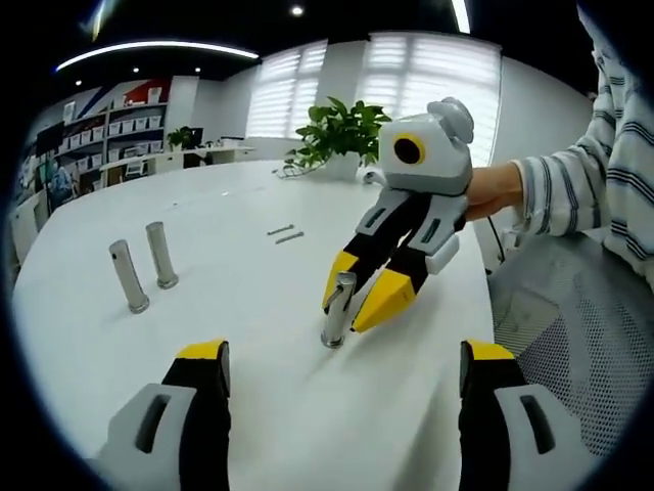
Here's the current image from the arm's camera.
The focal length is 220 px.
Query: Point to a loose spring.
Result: can't see any loose spring
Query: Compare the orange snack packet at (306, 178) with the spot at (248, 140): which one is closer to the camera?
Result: no orange snack packet in view
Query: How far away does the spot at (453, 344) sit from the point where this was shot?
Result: 17.2cm
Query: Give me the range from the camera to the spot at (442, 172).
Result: 14.5cm
